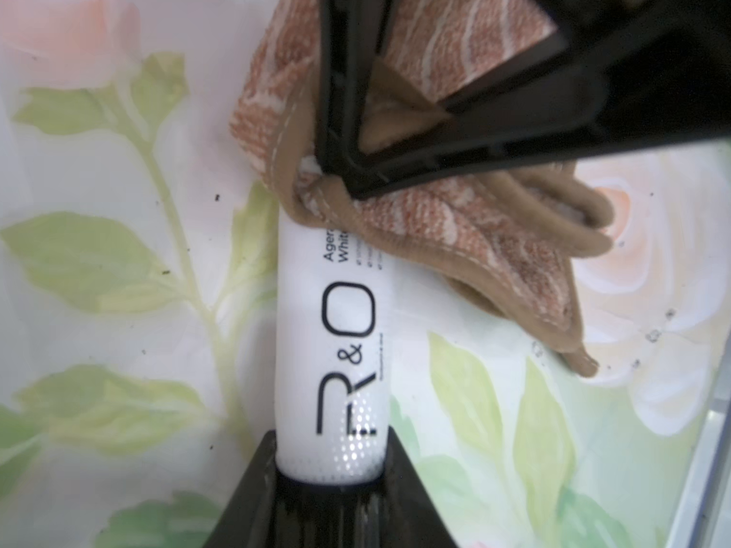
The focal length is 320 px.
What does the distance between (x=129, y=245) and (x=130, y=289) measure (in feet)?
0.040

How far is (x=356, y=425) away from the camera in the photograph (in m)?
0.076

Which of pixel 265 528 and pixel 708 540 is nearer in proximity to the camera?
pixel 265 528

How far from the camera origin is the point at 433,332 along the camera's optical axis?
11.6cm

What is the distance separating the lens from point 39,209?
0.082 meters

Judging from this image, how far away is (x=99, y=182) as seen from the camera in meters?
0.088

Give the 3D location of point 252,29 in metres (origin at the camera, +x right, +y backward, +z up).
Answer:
(-0.040, -0.110, 0.081)

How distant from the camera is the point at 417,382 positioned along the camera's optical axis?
11.1cm

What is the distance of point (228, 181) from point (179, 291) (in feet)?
0.118

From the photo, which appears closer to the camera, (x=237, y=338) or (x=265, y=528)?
(x=265, y=528)

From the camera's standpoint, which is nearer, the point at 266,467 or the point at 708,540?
the point at 266,467

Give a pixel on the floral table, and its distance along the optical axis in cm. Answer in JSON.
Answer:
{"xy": [30, 286], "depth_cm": 7.9}

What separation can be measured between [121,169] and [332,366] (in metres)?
0.084

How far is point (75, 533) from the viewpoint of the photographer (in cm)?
7.5

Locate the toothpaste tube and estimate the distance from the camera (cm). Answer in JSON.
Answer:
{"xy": [329, 336], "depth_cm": 7.9}

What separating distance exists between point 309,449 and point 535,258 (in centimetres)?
8.1

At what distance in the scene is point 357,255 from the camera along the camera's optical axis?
87 mm

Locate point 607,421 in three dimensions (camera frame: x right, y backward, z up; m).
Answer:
(0.092, -0.134, -0.053)

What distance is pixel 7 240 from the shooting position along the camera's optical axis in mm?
79

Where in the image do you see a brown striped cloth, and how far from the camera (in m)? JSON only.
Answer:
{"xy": [493, 256], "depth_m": 0.093}
